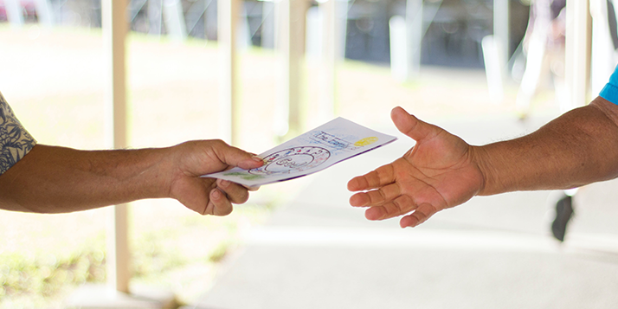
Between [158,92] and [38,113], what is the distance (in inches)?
90.4

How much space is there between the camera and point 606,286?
2.77m

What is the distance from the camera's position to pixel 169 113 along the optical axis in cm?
758

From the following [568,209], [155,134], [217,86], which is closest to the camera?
[568,209]

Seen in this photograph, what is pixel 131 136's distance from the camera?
6459 millimetres

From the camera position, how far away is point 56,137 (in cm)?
585

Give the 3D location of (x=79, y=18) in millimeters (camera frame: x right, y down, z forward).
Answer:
(-4654, -2753, 11918)

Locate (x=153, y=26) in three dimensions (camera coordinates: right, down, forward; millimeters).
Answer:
(-3440, -2838, 12989)

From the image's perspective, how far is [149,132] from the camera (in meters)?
6.68

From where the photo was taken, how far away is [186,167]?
1656 mm

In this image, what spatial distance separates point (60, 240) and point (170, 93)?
16.9ft

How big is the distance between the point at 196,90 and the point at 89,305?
6.82 m

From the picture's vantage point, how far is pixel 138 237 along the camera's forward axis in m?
3.77

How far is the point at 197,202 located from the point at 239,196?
12cm

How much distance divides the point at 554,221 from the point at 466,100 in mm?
6847

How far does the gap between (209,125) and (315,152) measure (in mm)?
5790

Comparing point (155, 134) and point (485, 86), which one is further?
point (485, 86)

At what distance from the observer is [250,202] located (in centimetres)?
444

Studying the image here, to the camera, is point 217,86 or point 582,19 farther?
point 217,86

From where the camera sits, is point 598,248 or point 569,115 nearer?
point 569,115

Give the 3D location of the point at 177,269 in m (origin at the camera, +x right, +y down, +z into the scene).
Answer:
(-0.73, 0.64, 3.27)

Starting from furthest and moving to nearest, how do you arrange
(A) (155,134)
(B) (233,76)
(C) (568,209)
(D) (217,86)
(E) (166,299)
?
(D) (217,86) > (A) (155,134) > (B) (233,76) > (C) (568,209) > (E) (166,299)

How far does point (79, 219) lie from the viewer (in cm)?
411
